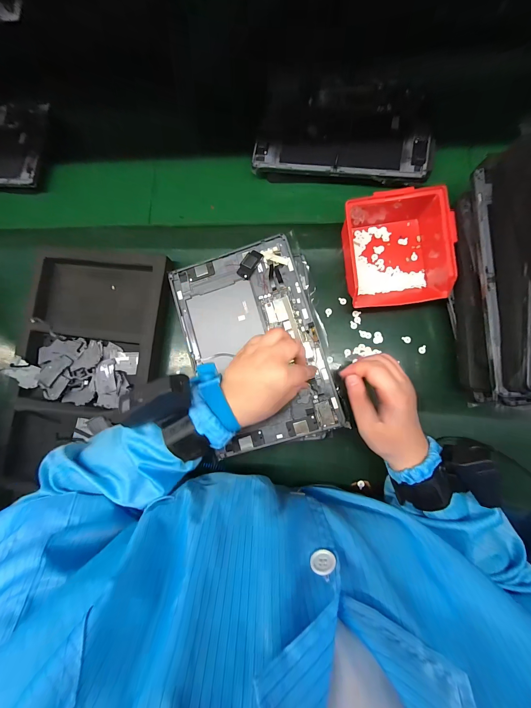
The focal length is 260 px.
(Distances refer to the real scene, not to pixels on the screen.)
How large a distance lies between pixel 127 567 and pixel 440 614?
0.219 meters

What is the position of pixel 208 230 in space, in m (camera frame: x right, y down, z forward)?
(-0.093, -0.204, 0.434)

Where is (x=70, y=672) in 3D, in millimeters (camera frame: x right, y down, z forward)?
(-89, 145, 120)

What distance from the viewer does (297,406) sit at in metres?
0.333

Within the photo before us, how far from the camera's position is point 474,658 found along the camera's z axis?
16.8 cm

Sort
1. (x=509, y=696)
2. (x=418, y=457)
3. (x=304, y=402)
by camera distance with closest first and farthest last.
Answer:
(x=509, y=696), (x=418, y=457), (x=304, y=402)

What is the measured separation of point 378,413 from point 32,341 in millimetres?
496

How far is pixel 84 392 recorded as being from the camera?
15.60 inches

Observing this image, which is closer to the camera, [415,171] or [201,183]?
[415,171]

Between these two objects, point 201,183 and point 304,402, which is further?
point 201,183

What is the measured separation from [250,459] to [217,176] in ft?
1.491

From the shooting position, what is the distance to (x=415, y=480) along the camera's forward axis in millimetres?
263

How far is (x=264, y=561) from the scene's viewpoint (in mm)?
197

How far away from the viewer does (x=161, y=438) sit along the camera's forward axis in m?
0.261

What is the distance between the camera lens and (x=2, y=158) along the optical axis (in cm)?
49.5

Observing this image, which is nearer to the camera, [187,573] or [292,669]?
[292,669]

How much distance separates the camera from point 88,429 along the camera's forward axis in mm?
372

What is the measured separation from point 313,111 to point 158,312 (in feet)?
1.274

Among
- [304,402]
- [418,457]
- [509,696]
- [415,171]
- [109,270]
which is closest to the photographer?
[509,696]

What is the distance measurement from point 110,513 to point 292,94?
1.970ft

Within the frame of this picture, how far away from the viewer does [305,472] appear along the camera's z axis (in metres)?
0.377

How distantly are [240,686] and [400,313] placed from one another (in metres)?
0.385

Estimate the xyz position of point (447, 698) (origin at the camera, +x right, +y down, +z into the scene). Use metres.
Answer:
(0.094, 0.177, 0.136)
